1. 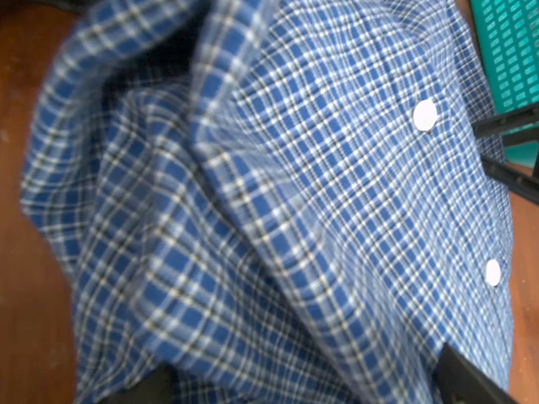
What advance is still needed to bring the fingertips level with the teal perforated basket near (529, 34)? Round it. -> Roughly 26 cm.
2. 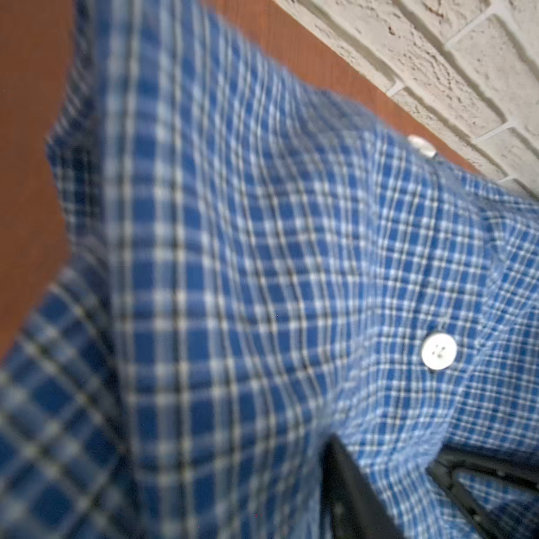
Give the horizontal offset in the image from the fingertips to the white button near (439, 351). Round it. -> Around 7 cm to the right.
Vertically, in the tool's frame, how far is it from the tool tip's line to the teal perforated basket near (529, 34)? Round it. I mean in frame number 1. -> Go 11 cm up.
